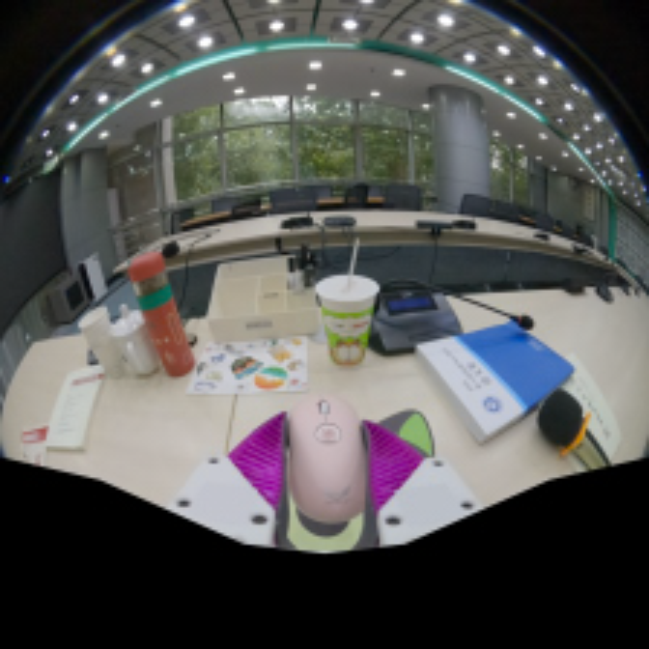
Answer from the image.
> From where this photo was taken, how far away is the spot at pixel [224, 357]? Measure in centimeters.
45 cm
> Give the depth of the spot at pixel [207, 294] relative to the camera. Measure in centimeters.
183 cm
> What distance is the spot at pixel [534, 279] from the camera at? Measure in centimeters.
224 cm
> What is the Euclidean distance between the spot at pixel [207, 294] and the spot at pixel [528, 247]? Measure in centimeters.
277 cm
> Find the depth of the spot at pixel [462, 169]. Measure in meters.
2.84 m
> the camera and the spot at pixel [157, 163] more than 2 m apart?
yes
